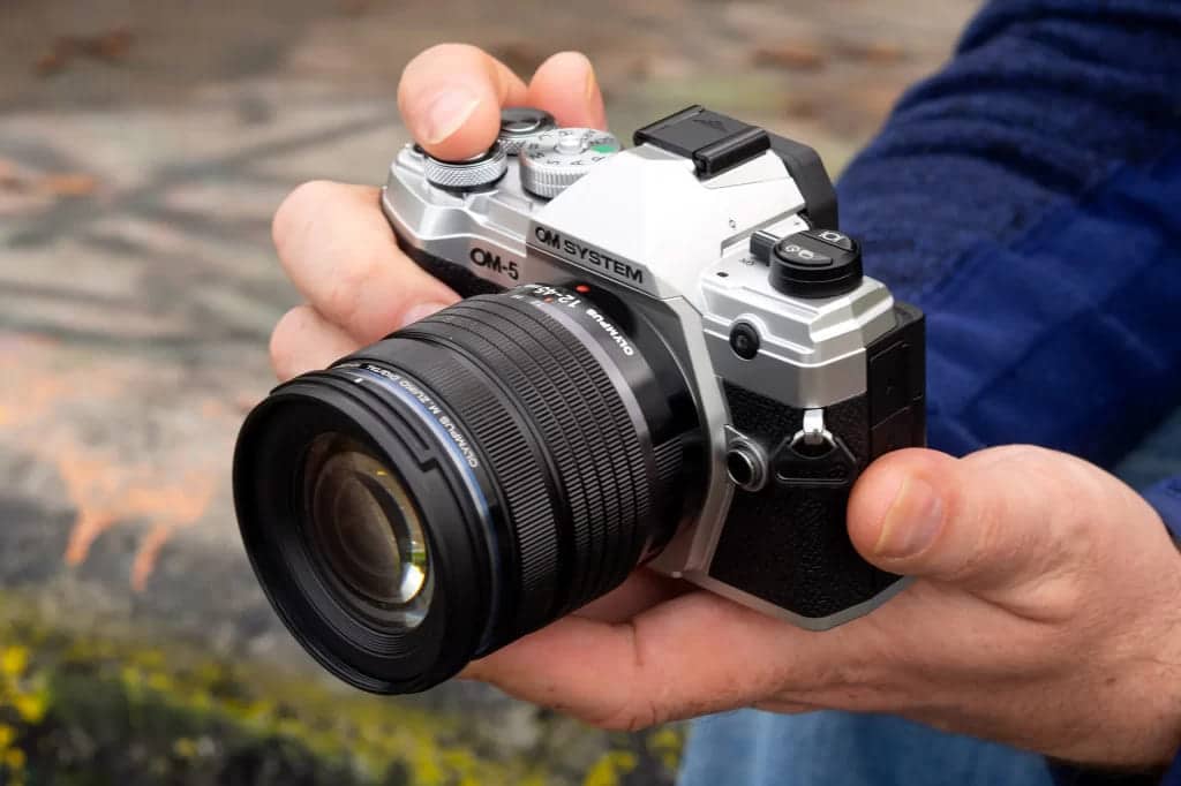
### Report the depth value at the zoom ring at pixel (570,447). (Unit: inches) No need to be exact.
19 inches

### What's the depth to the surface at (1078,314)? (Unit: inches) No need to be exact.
23 inches

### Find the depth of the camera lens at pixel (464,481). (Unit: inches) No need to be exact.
18 inches

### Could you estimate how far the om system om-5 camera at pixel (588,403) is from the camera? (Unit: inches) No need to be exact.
19 inches

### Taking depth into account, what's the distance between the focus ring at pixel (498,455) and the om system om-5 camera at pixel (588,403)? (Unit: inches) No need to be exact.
1 inch

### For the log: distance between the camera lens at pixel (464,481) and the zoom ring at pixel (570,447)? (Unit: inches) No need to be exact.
1 inch

